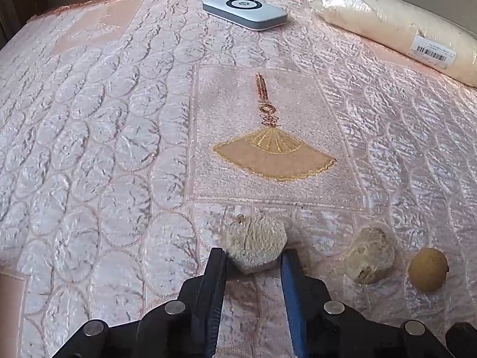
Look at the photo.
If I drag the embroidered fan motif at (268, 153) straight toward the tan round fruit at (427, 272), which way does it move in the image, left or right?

Right

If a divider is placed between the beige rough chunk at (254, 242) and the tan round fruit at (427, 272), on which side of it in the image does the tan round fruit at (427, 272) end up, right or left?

Right

